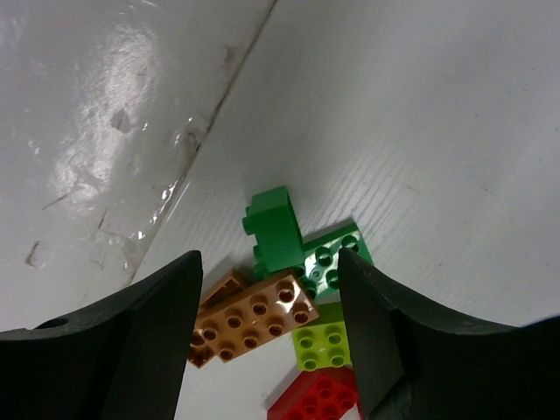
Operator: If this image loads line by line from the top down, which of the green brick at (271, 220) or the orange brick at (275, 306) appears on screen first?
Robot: the green brick
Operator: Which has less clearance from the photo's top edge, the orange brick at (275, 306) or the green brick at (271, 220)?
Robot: the green brick
